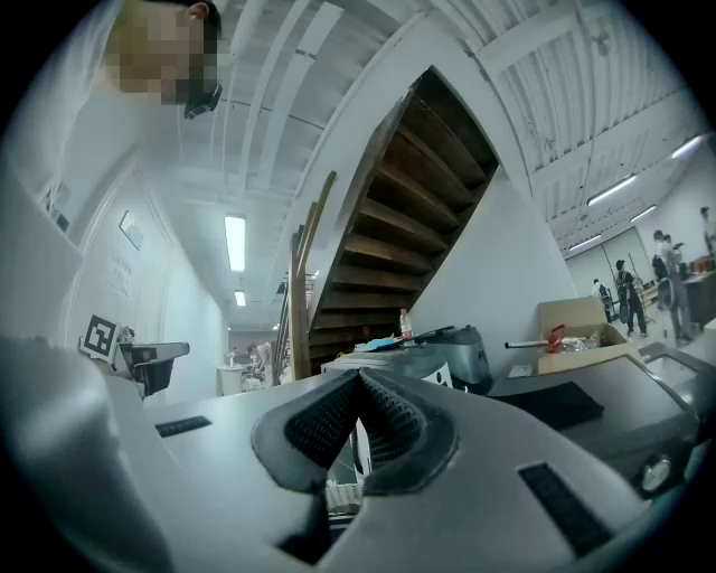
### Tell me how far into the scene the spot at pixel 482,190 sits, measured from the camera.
133.2 cm.

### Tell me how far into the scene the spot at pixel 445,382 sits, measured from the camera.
72.7 cm.

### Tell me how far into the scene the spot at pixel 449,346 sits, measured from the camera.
111.7 cm.

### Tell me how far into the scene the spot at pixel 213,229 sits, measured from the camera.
159.5 cm.

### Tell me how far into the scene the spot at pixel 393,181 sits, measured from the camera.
100.0 cm.

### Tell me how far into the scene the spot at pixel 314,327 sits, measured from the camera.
152.0 cm.

